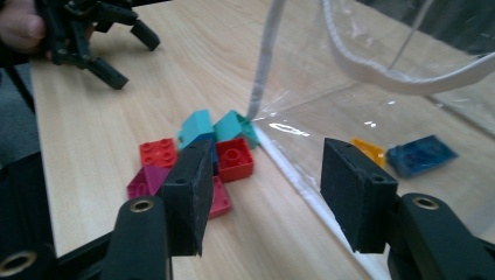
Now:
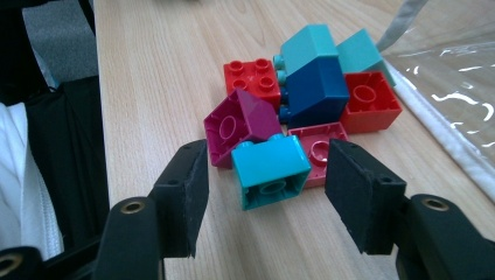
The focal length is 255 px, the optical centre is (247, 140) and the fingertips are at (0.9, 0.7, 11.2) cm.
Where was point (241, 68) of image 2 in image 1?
[149, 147]
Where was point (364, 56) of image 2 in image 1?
[231, 129]
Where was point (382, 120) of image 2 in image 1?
[245, 170]
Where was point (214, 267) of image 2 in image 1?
out of view
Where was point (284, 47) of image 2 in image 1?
[183, 125]
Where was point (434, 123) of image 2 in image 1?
[283, 165]
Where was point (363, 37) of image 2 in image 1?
[230, 117]
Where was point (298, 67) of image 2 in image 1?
[190, 141]
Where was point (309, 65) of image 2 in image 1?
[195, 140]
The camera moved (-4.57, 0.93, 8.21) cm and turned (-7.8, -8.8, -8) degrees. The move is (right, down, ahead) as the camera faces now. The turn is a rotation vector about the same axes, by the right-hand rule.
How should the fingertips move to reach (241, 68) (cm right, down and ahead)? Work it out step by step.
Same point in image 1: (149, 147)
Lens distortion: small
Without the rotation = (149, 147) rotated by (7.8, 8.8, 8) degrees = (193, 102)
Parallax in x = 193 - 241 = -48 px
Pixels from centre = 193 - 247 = -54 px
Depth = (focal length * move right - pixels from centre * move ahead) / parallax = (255 * (-4.57) - (-54) * 8.21) / (-48) = (-1165.35 - (-443.34)) / (-48) = -722.01 / (-48) = 15.0 cm
Right of the camera = (x - centre x) * depth / focal length = (241 - 247) * 15.0 / 255 = -0.4 cm
Down from the camera = (y - centre y) * depth / focal length = (68 - 140) * 15.0 / 255 = -4.2 cm
Offset = (right, down, depth) - fingertips = (-0.4, -4.2, 15.0) - (0.9, 0.7, 11.2) = (-1.3, -4.9, 3.8) cm
Between the fingers? no
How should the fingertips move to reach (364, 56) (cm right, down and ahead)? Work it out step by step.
Same point in image 1: (231, 129)
Lens distortion: small
Without the rotation = (231, 129) rotated by (7.8, 8.8, 8) degrees = (274, 94)
Parallax in x = 274 - 364 = -90 px
Pixels from centre = 274 - 247 = 27 px
Depth = (focal length * move right - pixels from centre * move ahead) / parallax = (255 * (-4.57) - 27 * 8.21) / (-90) = (-1165.35 - 221.67) / (-90) = -1387.02 / (-90) = 15.4 cm
Right of the camera = (x - centre x) * depth / focal length = (364 - 247) * 15.4 / 255 = 7.1 cm
Down from the camera = (y - centre y) * depth / focal length = (56 - 140) * 15.4 / 255 = -5.1 cm
Offset = (right, down, depth) - fingertips = (7.1, -5.1, 15.4) - (0.9, 0.7, 11.2) = (6.2, -5.8, 4.2) cm
Between the fingers? no
